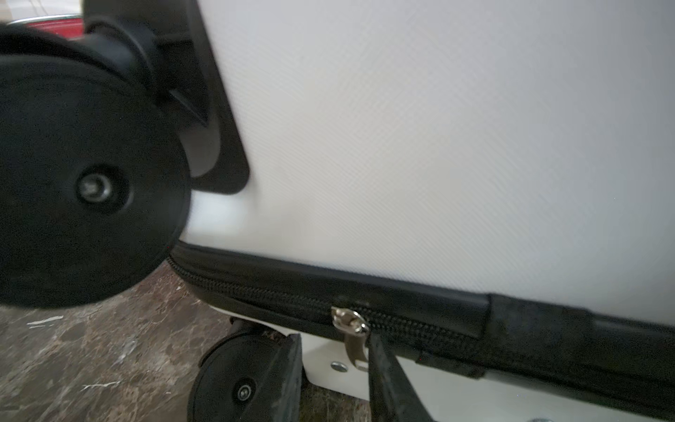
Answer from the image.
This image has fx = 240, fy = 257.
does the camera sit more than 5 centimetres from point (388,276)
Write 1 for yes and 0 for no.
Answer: 1
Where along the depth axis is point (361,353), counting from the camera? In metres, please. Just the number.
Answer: 0.102
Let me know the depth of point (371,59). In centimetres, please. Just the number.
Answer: 5.3
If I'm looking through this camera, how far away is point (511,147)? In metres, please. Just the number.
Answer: 0.054
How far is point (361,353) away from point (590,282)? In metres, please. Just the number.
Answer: 0.080
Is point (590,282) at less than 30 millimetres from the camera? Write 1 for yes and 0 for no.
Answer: 0
